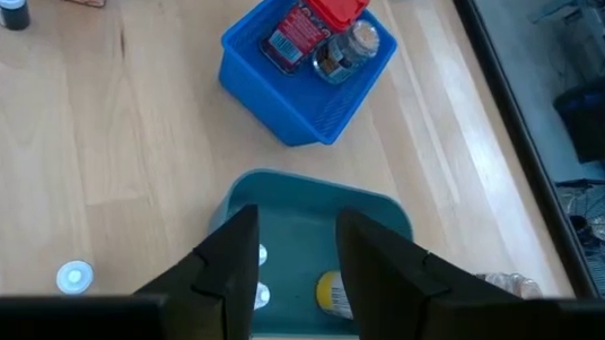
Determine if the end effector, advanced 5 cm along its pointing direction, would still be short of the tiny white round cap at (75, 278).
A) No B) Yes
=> B
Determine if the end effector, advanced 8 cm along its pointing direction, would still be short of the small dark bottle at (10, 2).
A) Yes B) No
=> A
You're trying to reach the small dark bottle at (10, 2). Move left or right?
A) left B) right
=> A
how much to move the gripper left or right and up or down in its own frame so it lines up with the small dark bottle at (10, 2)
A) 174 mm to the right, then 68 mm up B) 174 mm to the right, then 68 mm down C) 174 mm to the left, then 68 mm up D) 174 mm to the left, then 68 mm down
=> C
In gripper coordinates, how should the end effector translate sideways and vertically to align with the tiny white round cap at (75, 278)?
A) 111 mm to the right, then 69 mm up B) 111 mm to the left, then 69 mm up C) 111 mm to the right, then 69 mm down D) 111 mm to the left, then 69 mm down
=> D
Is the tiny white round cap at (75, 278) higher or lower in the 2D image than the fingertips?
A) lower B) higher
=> A
